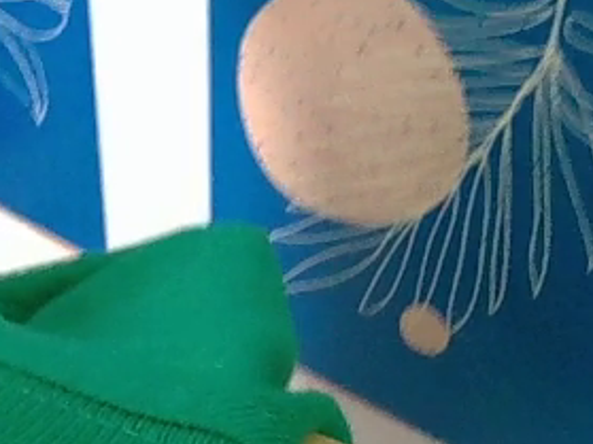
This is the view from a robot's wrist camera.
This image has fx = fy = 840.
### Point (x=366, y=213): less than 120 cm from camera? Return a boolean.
True

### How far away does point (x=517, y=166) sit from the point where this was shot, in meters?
Around 0.471 m

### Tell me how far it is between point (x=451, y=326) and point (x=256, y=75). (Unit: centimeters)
Around 20.8 cm

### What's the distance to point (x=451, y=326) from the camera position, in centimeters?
Around 54.5 cm

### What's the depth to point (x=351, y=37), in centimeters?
Around 50.2 cm

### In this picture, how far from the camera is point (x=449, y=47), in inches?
Around 18.3 in

